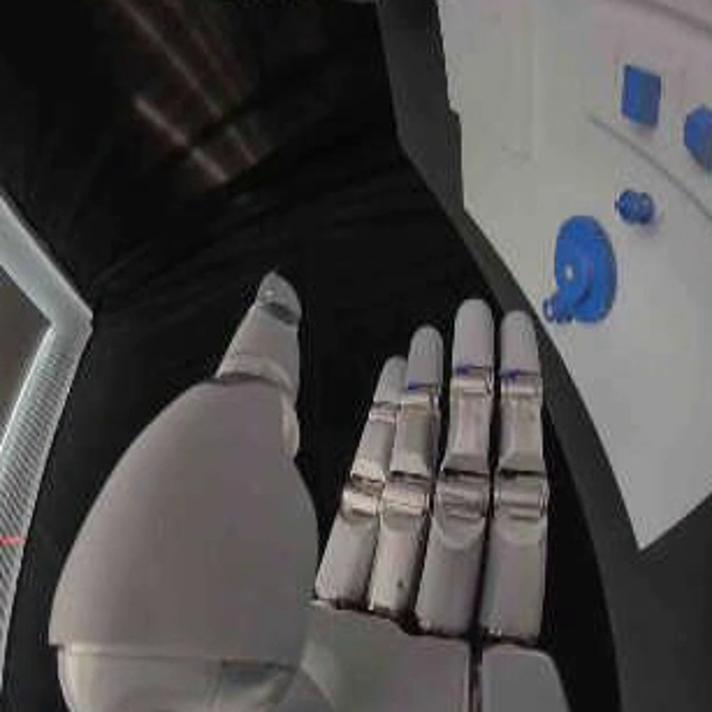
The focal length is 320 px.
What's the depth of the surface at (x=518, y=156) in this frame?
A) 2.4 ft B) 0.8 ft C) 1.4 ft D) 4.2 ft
B
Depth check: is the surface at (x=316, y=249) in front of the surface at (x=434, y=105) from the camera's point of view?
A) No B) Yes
A
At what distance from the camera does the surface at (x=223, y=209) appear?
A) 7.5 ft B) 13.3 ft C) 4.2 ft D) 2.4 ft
C
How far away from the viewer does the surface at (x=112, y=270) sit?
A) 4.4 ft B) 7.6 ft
A
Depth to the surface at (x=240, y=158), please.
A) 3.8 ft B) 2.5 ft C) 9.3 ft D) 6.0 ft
A
